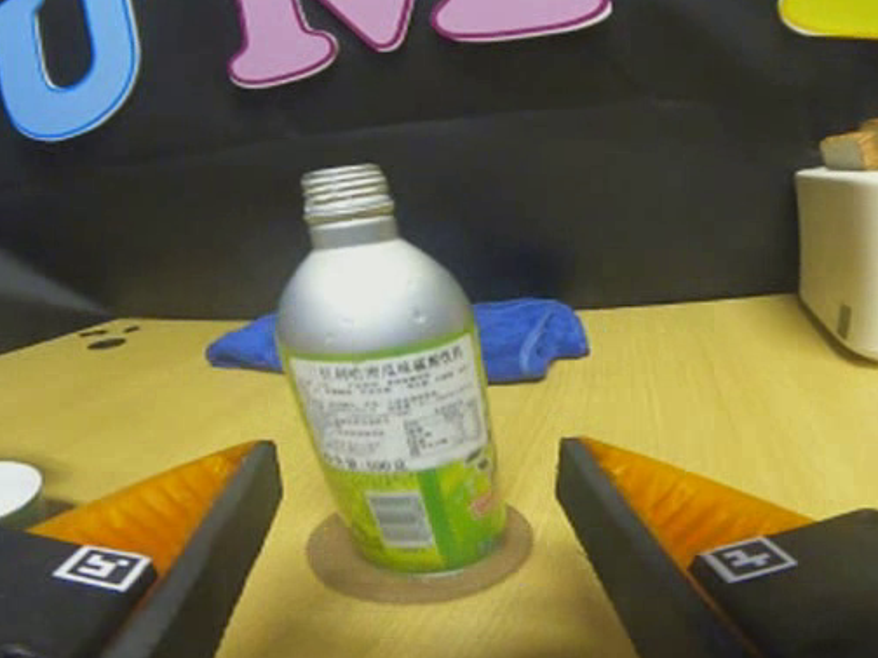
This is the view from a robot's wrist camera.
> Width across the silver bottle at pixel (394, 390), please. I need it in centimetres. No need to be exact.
Something like 7 cm.
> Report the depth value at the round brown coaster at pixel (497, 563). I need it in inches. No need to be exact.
It's roughly 8 in from the lens.
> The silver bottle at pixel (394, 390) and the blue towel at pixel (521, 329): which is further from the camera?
The blue towel.
